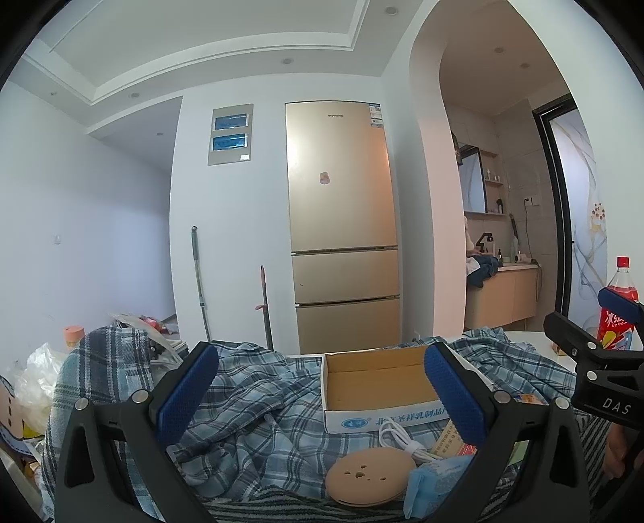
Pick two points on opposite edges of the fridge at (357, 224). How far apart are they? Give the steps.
Actual span ≈ 51.7 cm
Opposite edges: (290, 228), (395, 222)
Span in the image = √((395 − 290)² + (228 − 222)²) = 105 px
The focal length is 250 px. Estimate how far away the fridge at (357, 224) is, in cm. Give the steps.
Depth = focal length × actual span / span in the image = 250 × 51.7 / 105 = 123.1 cm
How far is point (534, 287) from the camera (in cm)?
137.4
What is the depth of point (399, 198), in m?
1.70
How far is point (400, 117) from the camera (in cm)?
145.5
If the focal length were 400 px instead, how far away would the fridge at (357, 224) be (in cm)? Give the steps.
Depth = focal length × actual span / span in the image = 400 × 51.7 / 105 = 197.0 cm
